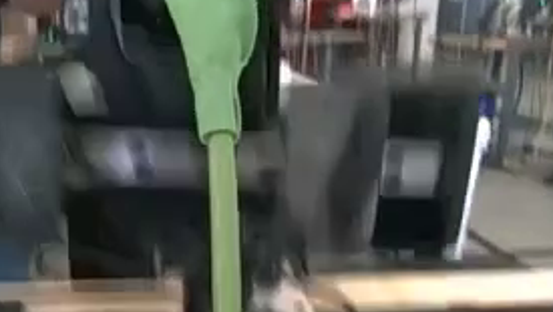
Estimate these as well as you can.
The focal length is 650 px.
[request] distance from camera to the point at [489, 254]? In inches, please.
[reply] Its depth is about 120.9 inches.
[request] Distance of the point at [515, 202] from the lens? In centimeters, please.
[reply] That's 382.3 centimeters.
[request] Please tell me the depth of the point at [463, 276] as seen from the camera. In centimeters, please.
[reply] Roughly 68.1 centimeters from the viewpoint.
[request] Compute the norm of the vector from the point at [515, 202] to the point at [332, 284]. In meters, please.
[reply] Estimated: 3.423 meters.
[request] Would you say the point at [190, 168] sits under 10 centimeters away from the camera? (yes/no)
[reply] no
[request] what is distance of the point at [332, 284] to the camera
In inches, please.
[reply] Maybe 25.1 inches.
